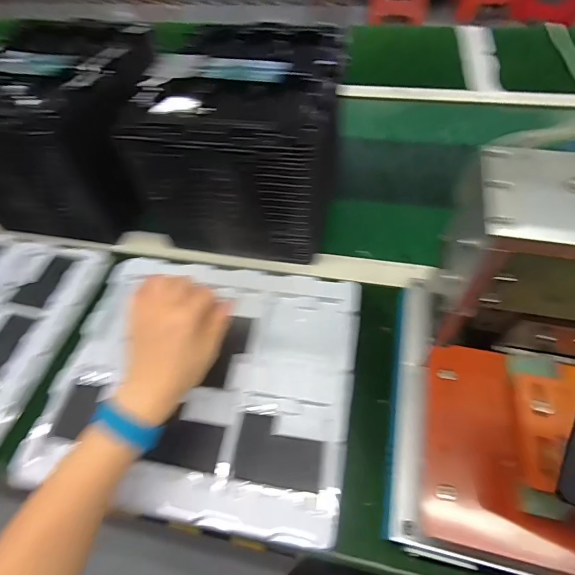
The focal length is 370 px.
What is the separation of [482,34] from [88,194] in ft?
2.886

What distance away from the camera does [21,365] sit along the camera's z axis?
0.433 m

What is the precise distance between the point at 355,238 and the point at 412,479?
32.5cm

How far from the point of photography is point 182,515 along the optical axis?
33.0 cm

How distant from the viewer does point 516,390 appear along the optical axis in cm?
27.4

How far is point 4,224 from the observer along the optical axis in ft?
1.886

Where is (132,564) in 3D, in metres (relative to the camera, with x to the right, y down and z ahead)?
(-0.371, 0.662, 0.875)

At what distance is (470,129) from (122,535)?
118.6 cm

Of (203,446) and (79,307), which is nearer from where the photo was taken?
(203,446)

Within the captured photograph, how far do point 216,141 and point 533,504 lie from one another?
397 millimetres

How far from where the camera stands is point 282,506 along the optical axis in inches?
12.96

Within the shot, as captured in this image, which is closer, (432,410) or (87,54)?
(432,410)

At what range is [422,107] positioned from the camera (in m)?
0.696

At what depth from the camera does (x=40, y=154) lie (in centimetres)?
42.3

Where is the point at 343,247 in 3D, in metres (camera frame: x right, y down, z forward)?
(0.080, -0.057, 0.522)

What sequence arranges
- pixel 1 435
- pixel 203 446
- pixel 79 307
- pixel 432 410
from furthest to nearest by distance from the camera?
pixel 79 307, pixel 1 435, pixel 203 446, pixel 432 410

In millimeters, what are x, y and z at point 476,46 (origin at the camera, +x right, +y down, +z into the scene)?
(405, -518, 785)

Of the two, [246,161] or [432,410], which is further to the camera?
[246,161]

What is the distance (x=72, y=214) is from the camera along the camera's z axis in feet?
1.626

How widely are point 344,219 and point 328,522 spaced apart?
0.388 m

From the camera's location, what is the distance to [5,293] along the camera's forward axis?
1.620 feet

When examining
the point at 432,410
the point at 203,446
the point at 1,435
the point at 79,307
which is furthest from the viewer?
the point at 79,307

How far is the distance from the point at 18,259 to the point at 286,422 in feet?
1.456
